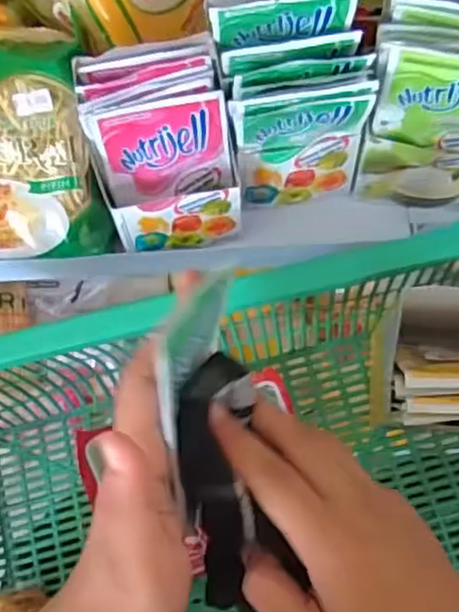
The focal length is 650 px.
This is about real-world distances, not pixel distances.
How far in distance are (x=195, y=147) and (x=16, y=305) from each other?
1.628ft

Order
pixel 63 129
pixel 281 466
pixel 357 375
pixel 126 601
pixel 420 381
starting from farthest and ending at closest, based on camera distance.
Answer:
pixel 357 375 → pixel 63 129 → pixel 420 381 → pixel 281 466 → pixel 126 601

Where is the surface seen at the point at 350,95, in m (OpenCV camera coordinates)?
(0.068, -0.117, 0.369)

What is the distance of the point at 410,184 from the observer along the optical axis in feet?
1.436

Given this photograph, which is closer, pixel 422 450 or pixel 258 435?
pixel 258 435

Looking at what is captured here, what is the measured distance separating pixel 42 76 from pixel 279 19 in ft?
0.467

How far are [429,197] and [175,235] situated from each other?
0.570 feet

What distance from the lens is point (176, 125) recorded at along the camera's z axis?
39.4 centimetres

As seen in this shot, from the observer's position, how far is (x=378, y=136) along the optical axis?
0.412 m

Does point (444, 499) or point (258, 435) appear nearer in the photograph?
point (258, 435)

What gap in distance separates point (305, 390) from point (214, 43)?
0.233m

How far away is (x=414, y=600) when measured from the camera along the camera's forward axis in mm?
261

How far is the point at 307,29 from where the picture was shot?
0.382 meters

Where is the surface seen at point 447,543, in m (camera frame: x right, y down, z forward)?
(0.143, 0.157, 0.410)

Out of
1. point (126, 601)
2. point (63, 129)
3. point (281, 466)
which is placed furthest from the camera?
point (63, 129)

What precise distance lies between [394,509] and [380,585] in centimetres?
4.4

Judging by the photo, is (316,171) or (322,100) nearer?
(322,100)

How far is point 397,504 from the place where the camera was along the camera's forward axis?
0.301 m

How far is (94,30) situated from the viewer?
41.2 cm

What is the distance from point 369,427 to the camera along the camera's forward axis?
44.8 cm

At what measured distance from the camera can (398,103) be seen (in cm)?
39.3

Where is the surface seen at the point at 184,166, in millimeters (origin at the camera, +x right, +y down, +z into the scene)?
(-28, -87, 417)

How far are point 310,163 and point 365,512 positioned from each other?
23.8cm
